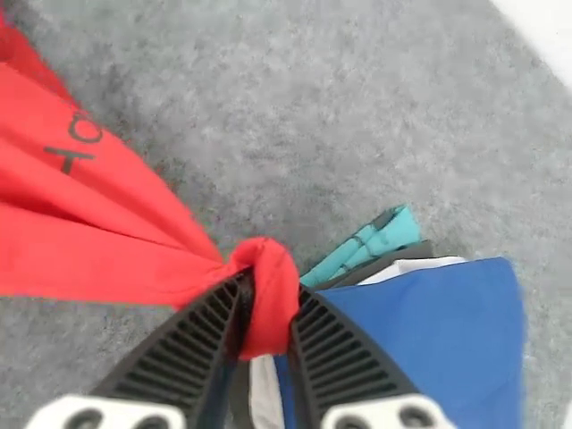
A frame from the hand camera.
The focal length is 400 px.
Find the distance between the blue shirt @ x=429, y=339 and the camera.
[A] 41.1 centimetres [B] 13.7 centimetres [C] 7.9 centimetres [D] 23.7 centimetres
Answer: D
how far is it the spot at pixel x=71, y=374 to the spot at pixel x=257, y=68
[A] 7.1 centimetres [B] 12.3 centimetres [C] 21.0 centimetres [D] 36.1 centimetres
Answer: C
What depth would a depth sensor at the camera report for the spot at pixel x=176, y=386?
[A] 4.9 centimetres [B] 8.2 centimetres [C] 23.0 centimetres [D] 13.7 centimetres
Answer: B
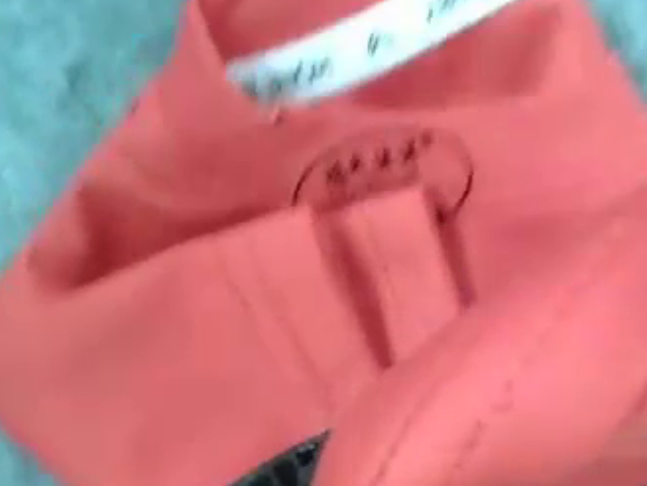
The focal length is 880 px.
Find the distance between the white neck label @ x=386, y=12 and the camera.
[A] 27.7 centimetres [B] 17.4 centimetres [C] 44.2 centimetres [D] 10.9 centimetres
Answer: B
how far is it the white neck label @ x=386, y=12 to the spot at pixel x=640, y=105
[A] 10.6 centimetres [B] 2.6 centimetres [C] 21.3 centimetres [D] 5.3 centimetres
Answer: D
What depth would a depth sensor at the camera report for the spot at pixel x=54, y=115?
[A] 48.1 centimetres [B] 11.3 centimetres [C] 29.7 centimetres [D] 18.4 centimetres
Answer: D
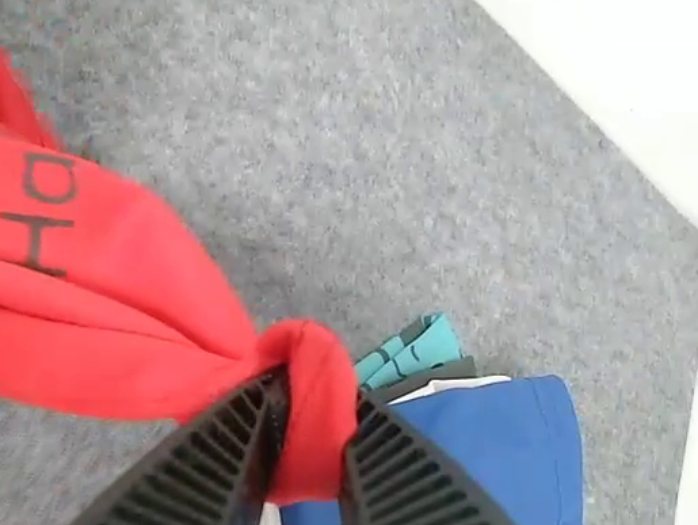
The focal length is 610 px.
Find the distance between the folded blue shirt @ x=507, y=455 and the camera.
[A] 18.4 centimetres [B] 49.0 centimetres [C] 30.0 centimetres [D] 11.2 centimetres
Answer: C
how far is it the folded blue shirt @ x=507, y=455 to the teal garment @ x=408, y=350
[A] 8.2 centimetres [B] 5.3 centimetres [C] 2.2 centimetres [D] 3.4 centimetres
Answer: A
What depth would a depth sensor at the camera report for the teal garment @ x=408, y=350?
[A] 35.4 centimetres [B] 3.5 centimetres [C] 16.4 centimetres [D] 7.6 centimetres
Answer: A
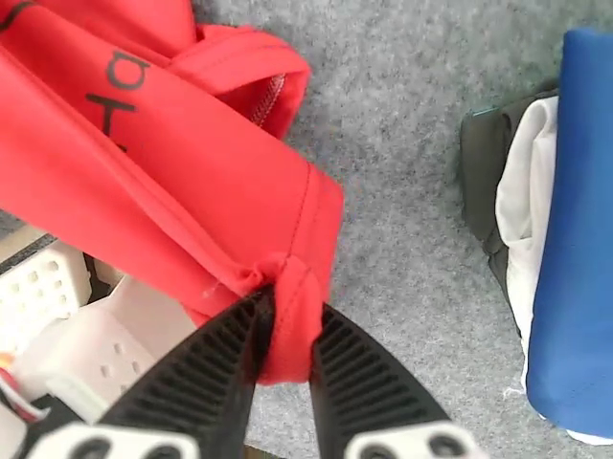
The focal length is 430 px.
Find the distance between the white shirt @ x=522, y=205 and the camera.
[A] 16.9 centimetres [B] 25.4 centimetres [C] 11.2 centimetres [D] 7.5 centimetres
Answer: A
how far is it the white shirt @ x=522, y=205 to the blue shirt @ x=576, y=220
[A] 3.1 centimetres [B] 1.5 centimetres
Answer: A
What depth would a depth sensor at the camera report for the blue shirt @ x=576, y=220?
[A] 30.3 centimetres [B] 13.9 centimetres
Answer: B
